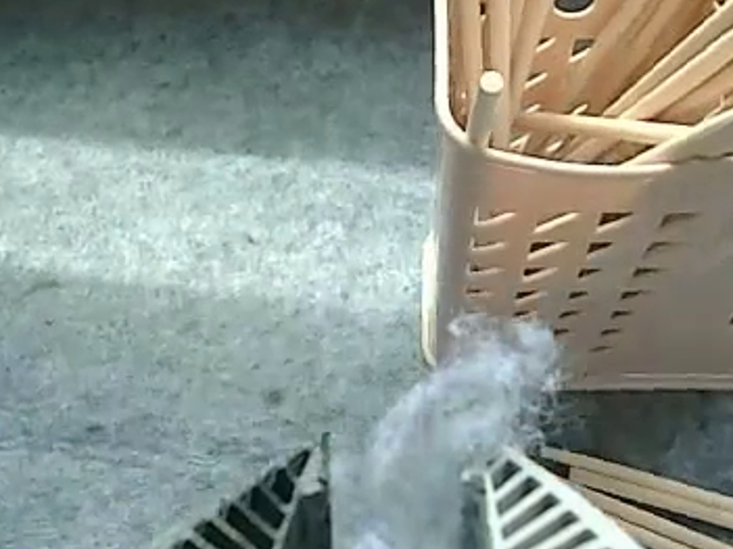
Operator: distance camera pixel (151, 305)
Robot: 38 cm.
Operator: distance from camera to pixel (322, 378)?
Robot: 36 cm.
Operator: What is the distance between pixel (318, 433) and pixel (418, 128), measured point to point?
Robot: 14 cm.
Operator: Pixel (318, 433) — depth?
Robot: 35 cm.
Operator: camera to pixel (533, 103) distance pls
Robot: 31 cm.
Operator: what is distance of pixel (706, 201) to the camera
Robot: 23 cm.
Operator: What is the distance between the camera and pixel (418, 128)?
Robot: 41 cm.
